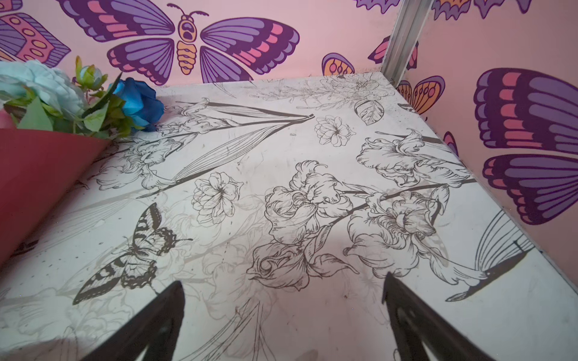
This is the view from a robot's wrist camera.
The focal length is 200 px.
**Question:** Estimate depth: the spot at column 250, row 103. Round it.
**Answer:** 33 centimetres

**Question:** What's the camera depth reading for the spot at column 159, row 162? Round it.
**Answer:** 25 centimetres

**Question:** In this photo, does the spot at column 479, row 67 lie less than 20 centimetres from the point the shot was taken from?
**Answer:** no

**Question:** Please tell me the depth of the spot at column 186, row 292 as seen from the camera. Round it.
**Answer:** 16 centimetres

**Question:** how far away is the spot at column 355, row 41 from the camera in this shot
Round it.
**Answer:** 40 centimetres

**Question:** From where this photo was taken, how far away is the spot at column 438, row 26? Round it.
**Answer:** 33 centimetres

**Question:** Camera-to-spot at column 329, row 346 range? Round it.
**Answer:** 14 centimetres

